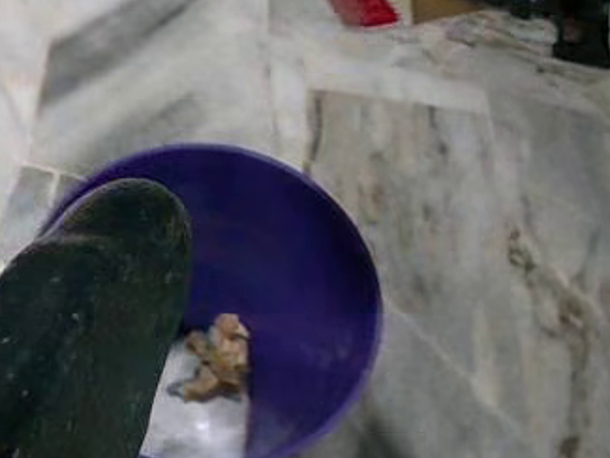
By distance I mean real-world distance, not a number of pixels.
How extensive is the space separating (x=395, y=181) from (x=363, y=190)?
0.06 metres

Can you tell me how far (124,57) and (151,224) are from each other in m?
1.08

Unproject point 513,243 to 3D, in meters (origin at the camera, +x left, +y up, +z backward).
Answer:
(-0.316, -0.022, -1.131)

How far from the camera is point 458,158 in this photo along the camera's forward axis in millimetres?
1195

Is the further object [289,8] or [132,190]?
[289,8]

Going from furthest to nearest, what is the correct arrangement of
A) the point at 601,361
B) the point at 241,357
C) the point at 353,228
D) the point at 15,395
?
the point at 601,361, the point at 241,357, the point at 353,228, the point at 15,395

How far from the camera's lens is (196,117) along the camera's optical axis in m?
1.09

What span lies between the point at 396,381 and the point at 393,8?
0.63 m

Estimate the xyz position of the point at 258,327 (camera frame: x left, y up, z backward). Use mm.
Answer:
(50, -109, -865)

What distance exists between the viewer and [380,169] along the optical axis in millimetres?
1137

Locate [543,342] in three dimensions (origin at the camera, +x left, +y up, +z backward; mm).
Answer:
(-334, -159, -1049)

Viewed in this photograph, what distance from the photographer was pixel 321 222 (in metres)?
0.72

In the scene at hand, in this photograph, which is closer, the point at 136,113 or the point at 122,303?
the point at 122,303

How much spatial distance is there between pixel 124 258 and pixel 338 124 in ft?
3.60

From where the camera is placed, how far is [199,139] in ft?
3.53

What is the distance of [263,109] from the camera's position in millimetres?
1135

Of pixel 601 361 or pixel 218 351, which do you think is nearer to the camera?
pixel 218 351

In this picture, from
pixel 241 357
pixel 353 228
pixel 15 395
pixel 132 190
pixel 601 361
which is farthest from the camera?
pixel 601 361

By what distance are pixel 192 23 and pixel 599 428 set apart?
0.84 meters

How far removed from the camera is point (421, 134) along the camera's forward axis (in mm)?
1200

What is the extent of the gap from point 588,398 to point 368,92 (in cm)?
56.6

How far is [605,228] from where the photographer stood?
120.5 cm

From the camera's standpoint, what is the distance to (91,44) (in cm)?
111.4
